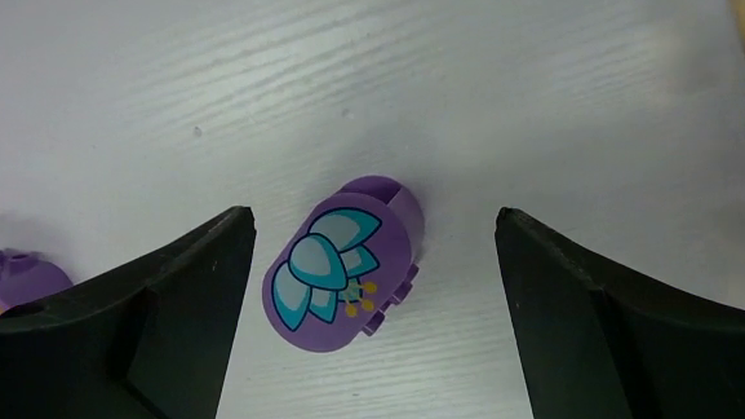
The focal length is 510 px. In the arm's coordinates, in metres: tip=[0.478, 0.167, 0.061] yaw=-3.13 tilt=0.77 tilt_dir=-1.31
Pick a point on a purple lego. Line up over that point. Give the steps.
Purple lego: pixel (346, 267)
Spot straight below the gripper: (387, 205)
Error right in the image ~ -0.013 m
Error up in the image ~ -0.022 m
Image right, in the arm's axes = (cos(yaw), sin(yaw)) = (cos(-3.13), sin(-3.13)) = (-1.000, -0.012)
Image up, in the arm's axes = (-sin(yaw), cos(yaw)) = (0.012, -1.000)
Move = error right * image right + error up * image up = -0.013 * (-1.000, -0.012) + (-0.022) * (0.012, -1.000) = (0.013, 0.022) m
Target = tip + move = (0.478, 0.167) + (0.013, 0.022) = (0.491, 0.189) m
Length of the move = sqrt(0.013**2 + 0.022**2) = 0.026 m
Lined up before the move (within 0.02 m)? 0.026 >= 0.02, so no
